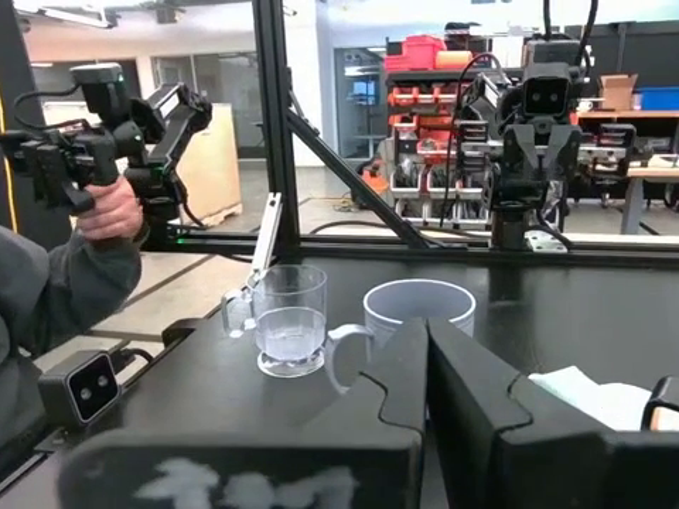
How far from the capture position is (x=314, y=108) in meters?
4.829

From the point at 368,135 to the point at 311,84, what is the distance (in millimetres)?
772

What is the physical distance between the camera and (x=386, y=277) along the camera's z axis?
63.8 cm

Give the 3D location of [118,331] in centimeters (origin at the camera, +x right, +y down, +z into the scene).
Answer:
(-105.5, 37.0, 228.8)

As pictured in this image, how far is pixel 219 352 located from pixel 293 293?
12.1 centimetres

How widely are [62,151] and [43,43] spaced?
452.7cm

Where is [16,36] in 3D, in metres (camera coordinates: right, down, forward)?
(-1.441, -0.979, 2.172)

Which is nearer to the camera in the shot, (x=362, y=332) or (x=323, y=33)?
(x=362, y=332)

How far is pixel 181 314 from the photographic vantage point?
96.00 inches

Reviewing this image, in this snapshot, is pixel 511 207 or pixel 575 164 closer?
pixel 575 164

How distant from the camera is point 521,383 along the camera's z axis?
0.068m

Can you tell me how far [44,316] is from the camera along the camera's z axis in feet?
2.121

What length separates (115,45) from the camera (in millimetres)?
4544

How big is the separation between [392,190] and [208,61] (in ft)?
10.279

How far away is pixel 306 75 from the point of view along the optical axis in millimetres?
4742

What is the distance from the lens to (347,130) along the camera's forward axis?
191.75 inches

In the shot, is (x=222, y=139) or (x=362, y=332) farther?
(x=222, y=139)
